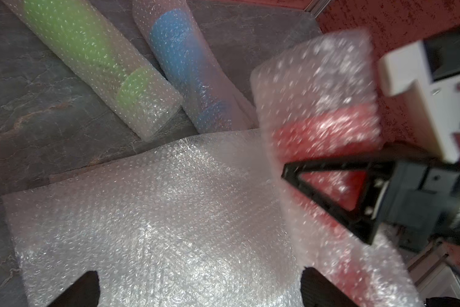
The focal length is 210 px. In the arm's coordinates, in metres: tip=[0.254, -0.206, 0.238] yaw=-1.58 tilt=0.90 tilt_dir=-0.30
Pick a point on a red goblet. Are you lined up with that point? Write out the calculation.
Red goblet: pixel (328, 130)
Going straight down, the gripper lands at: (148, 260)
Error right in the picture: about 0.120 m
Error up in the picture: about 0.100 m
Picture right, in the arm's axes = (cos(yaw), sin(yaw)) = (cos(-1.58), sin(-1.58)) = (-0.009, -1.000)
Picture up, in the arm's axes = (-sin(yaw), cos(yaw)) = (1.000, -0.009)
Move = error right * picture right + error up * picture up = 0.120 * (-0.009, -1.000) + 0.100 * (1.000, -0.009) = (0.099, -0.121) m
Target = tip + move = (0.254, -0.206) + (0.099, -0.121) = (0.353, -0.327) m
Distance to move = sqrt(0.099^2 + (-0.121)^2) = 0.156 m
Lined up (within 0.02 m)? 0.156 >= 0.02, so no
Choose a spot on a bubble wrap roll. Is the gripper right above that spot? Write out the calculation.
Bubble wrap roll: pixel (316, 76)
Going straight down, the gripper lands at: (148, 260)
Error right in the picture: about 0.105 m
Error up in the picture: about 0.141 m
Picture right, in the arm's axes = (cos(yaw), sin(yaw)) = (cos(-1.58), sin(-1.58)) = (-0.009, -1.000)
Picture up, in the arm's axes = (-sin(yaw), cos(yaw)) = (1.000, -0.009)
Move = error right * picture right + error up * picture up = 0.105 * (-0.009, -1.000) + 0.141 * (1.000, -0.009) = (0.140, -0.106) m
Target = tip + move = (0.254, -0.206) + (0.140, -0.106) = (0.394, -0.312) m
Distance to move = sqrt(0.140^2 + (-0.106)^2) = 0.176 m
Lined up (within 0.02 m)? 0.176 >= 0.02, so no
